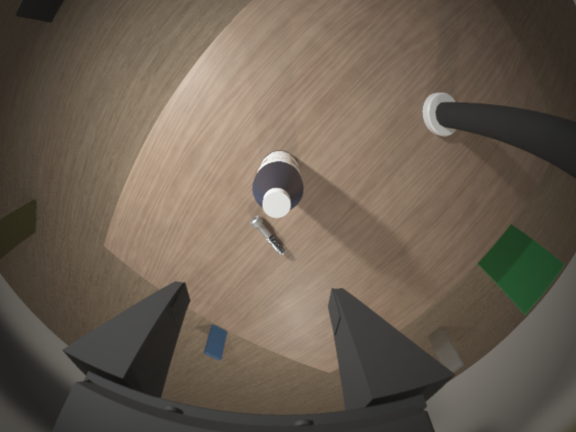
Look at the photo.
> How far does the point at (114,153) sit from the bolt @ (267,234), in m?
~1.212 m
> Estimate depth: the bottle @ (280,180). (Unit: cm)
~26.5 cm
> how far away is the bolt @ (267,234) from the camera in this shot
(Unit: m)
~0.449 m
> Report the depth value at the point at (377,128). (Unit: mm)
~384 mm
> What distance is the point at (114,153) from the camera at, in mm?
~1041 mm
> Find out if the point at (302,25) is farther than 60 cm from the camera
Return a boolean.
False
